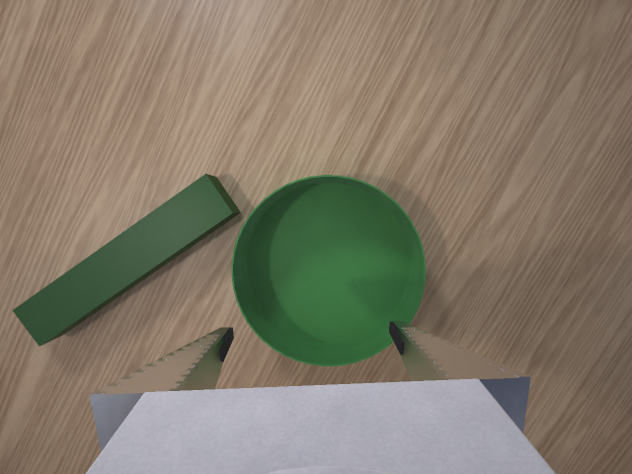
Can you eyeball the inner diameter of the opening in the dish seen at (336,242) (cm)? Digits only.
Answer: 12
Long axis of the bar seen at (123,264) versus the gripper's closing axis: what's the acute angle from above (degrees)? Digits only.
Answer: 32
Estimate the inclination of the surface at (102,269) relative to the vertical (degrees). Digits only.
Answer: 90
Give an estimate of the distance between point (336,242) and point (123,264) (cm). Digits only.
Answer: 15
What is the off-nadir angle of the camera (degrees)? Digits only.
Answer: 5
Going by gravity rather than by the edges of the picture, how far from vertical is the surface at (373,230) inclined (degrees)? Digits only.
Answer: 90
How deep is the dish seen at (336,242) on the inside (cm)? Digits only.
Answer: 3
